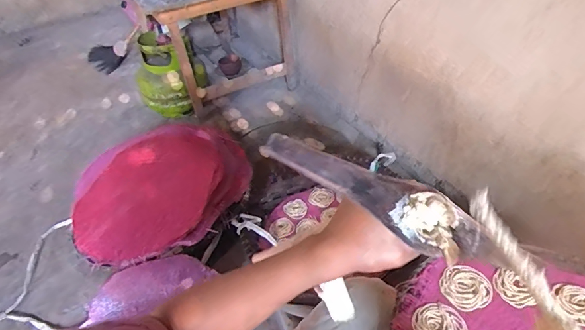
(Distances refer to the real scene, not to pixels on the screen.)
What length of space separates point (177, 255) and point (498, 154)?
0.758 metres

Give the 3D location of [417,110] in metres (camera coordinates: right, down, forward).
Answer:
(0.347, -0.151, 1.032)

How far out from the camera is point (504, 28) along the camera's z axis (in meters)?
0.731

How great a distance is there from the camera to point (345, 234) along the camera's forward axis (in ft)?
1.196

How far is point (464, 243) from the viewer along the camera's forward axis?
349 millimetres

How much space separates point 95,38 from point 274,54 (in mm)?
1097

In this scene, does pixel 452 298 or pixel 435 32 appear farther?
pixel 435 32

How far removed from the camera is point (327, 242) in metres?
0.370

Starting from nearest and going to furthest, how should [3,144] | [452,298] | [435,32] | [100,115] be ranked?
[452,298] < [435,32] < [3,144] < [100,115]

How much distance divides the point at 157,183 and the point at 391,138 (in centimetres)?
70.4

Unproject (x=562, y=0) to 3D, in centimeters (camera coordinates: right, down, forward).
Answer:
(45.6, -27.6, 63.0)

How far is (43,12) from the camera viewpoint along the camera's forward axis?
7.344ft

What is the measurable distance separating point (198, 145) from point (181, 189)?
0.143 meters

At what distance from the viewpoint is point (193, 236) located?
2.736 feet

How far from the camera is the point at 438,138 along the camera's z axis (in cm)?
99.1

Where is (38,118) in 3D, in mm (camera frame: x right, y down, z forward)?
(-1000, -183, 1467)

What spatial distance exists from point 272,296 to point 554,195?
2.153 ft

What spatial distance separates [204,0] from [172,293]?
89.1cm

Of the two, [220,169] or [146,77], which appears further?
[146,77]

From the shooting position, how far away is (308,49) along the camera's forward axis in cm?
148.0

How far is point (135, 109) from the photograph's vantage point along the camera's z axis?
1.526 metres

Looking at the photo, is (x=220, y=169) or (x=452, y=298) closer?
(x=452, y=298)

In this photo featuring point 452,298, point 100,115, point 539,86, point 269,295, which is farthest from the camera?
point 100,115
